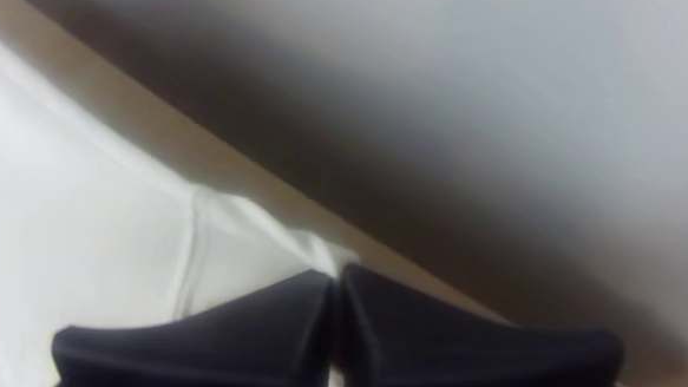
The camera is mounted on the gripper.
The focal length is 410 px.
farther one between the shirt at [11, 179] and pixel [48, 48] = Pixel [48, 48]
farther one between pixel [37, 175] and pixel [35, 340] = Pixel [37, 175]
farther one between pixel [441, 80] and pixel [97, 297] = Pixel [441, 80]
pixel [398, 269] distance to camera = 20 cm
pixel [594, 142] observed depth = 22 cm
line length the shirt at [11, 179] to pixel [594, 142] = 34 cm
